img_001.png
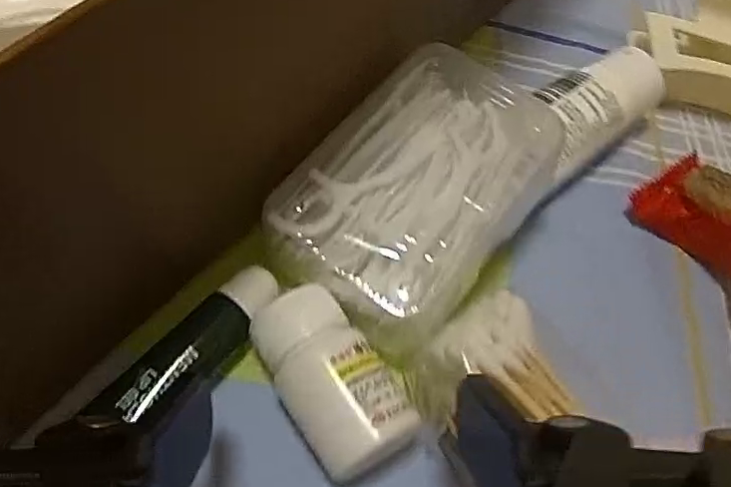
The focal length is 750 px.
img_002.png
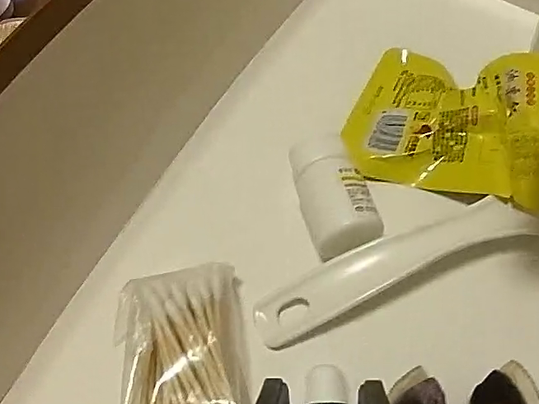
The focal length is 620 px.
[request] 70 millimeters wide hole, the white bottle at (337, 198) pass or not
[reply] Yes
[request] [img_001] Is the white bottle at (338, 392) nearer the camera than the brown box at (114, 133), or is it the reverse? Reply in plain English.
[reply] the brown box
